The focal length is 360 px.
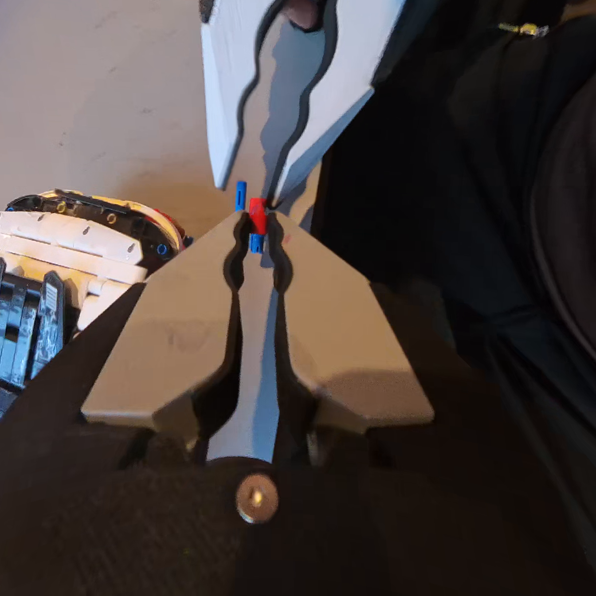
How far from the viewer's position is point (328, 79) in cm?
13.1

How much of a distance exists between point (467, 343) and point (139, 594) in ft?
1.006

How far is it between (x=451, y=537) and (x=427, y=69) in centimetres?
35.4

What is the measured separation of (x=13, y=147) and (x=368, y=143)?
30.6 centimetres

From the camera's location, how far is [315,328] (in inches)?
3.32

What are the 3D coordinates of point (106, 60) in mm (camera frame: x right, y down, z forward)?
(-155, -193, 249)

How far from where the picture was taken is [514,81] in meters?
0.277

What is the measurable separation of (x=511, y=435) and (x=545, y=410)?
235 mm

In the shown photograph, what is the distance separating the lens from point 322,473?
58 millimetres

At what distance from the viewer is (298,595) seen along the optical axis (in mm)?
47

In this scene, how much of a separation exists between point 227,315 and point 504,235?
0.260 metres

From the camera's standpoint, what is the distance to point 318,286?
9.6cm

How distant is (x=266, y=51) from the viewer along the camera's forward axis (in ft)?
0.723

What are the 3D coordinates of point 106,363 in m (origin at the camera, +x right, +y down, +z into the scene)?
(-0.040, 0.013, 0.072)

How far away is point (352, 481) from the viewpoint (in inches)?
2.24

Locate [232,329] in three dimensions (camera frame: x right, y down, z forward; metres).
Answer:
(-0.016, 0.006, 0.082)

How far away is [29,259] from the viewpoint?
15.6 cm

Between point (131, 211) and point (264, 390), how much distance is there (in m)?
0.116
